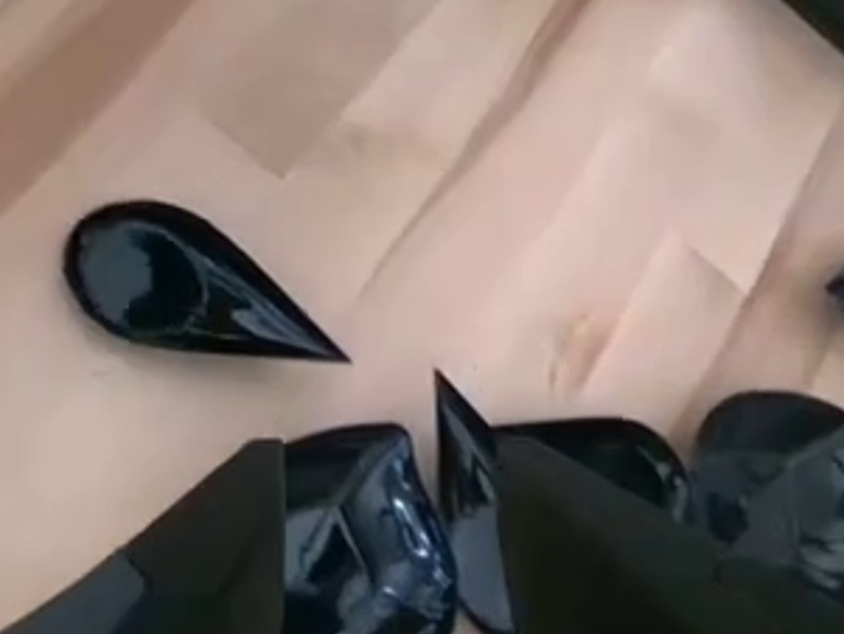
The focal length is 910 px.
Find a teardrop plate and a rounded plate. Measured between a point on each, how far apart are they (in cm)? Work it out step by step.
Teardrop plate: pixel (192, 284), depth ≈ 29.7 cm
Rounded plate: pixel (351, 573), depth ≈ 27.7 cm
Offset across the image ≈ 10.3 cm
Depth offset = 29.7 - 27.7 = 2.0 cm
Total distance = √(offset across the image² + depth offset²) = √(10.3² + 2.0²) = 10.5 cm
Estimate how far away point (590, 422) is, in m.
0.333
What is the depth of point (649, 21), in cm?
42.1
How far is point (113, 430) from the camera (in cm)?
29.0
